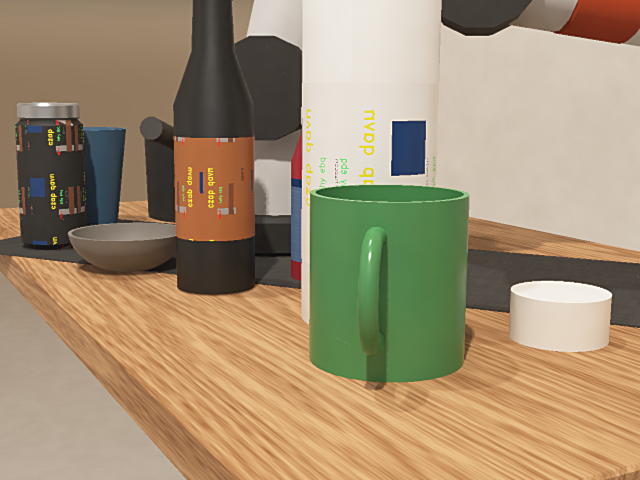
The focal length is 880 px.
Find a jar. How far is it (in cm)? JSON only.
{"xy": [50, 173], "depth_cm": 81.1}
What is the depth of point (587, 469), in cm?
35.6
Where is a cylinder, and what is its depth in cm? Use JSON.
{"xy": [560, 316], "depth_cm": 51.5}
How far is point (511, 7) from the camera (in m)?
0.650
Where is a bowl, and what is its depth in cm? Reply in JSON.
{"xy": [125, 250], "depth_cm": 70.3}
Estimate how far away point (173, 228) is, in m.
0.779
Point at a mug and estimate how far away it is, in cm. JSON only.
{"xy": [405, 281], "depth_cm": 45.2}
